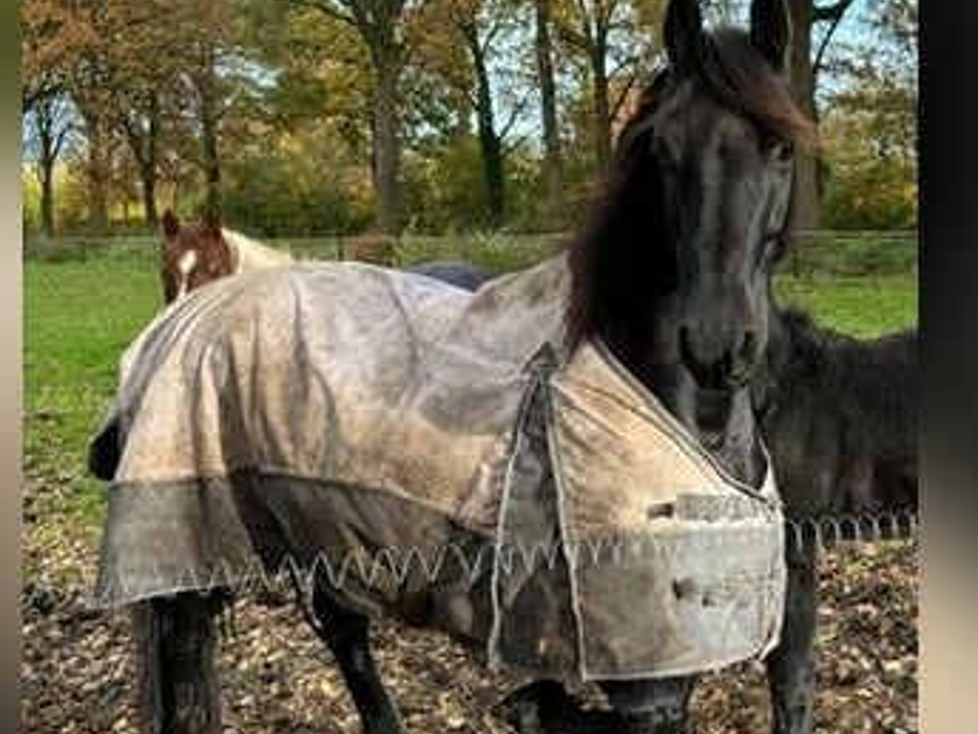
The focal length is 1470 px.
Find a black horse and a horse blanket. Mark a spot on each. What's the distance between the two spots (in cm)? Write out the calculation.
Black horse: at (663, 334), depth ≈ 313.0 cm
Horse blanket: at (436, 476), depth ≈ 320.6 cm
Difference across the image ≈ 57.5 cm
Depth difference = 320.6 - 313.0 = 7.6 cm
Straight-line distance = √(difference across the image² + depth difference²) = √(57.5² + 7.6²) = 58.0 cm
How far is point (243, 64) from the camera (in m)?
3.00
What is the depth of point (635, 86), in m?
3.19
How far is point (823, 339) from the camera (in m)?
3.38
